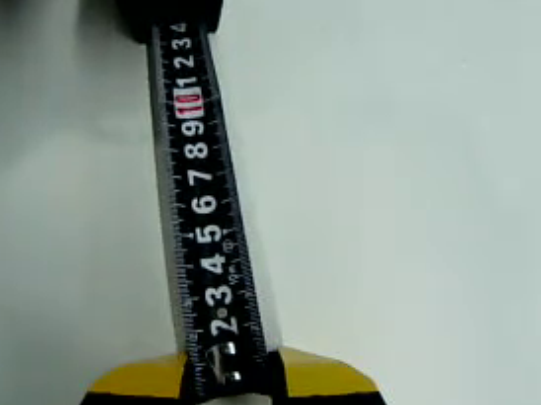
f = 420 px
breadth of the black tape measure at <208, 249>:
2.4 cm.
